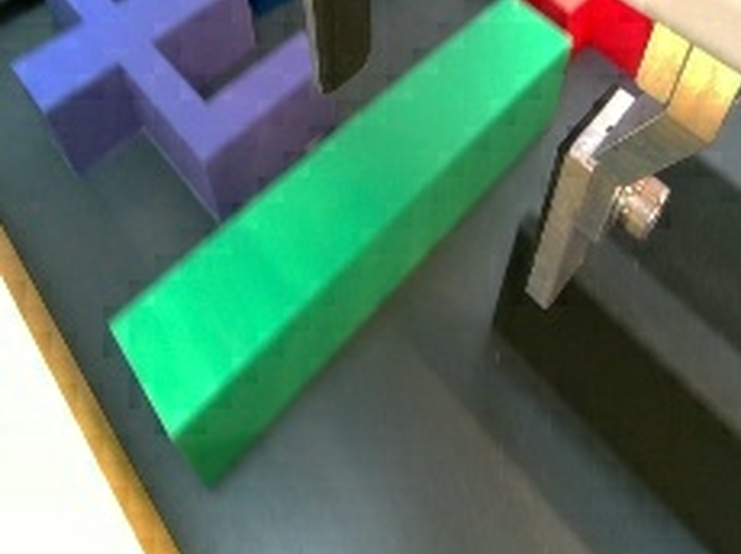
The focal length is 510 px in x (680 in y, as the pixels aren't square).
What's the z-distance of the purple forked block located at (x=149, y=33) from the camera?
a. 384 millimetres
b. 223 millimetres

b.

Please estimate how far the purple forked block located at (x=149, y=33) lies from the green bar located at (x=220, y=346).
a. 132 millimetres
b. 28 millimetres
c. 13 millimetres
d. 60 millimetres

a.

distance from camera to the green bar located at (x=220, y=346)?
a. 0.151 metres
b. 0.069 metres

a.

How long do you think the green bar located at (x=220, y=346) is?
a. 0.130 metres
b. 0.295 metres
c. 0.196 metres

c.

